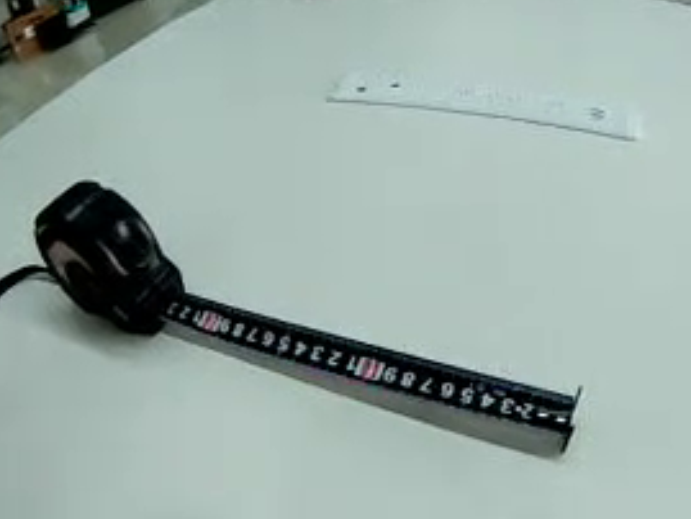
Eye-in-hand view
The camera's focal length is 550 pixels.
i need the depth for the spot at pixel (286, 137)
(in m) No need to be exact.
0.48
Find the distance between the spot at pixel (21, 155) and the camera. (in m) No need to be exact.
0.56
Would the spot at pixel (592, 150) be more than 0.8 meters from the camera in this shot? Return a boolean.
False
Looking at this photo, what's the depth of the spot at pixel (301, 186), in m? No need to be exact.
0.42
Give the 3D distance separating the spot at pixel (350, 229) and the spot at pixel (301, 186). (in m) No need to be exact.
0.07
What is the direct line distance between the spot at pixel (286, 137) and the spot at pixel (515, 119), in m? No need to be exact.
0.21
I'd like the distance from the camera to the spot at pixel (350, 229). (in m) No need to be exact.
0.37
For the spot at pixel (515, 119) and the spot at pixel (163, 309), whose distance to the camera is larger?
spot at pixel (515, 119)
